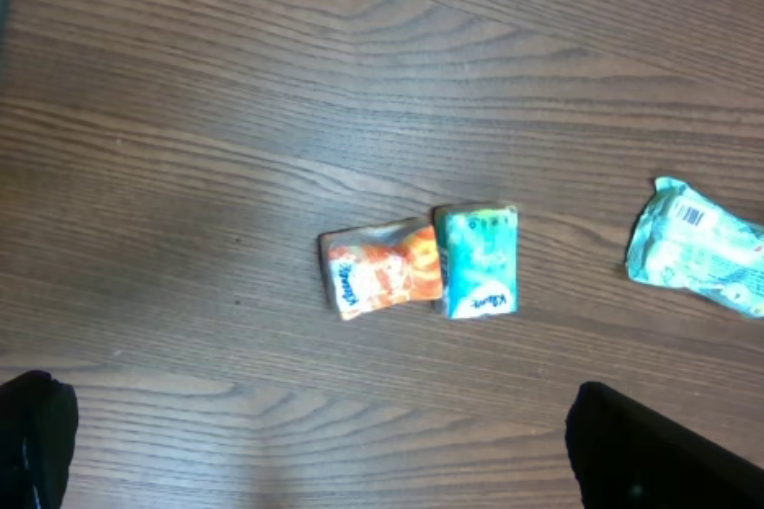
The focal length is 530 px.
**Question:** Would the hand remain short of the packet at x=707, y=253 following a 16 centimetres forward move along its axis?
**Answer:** yep

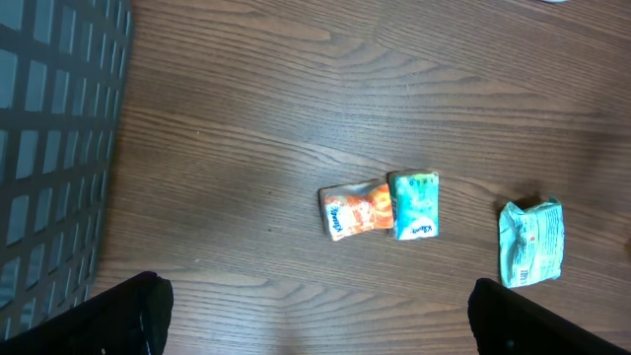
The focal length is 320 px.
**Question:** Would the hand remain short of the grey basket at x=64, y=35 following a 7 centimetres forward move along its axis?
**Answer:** yep

